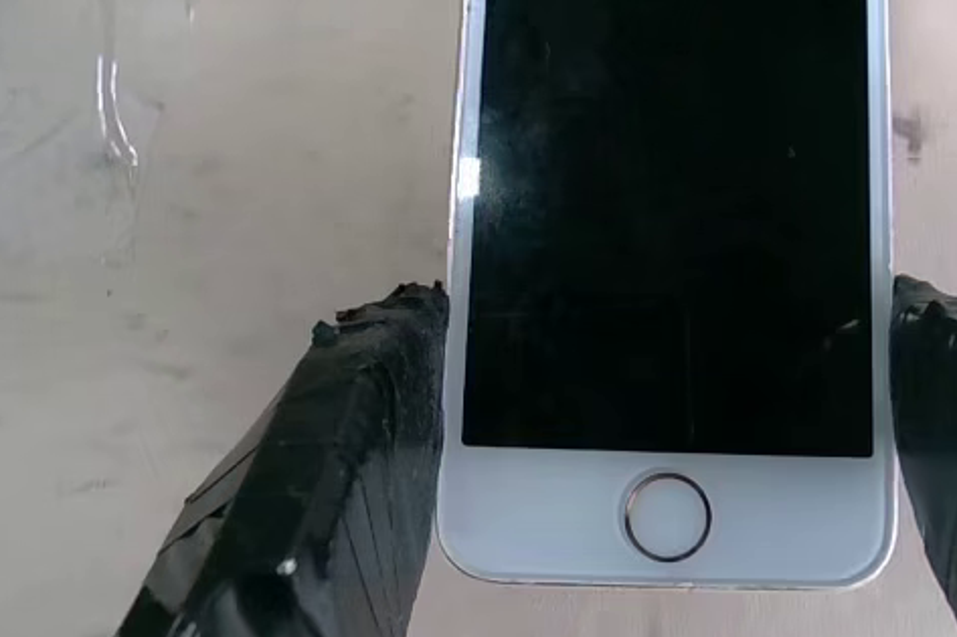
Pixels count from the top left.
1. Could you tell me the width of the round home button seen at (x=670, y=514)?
0.4 inches.
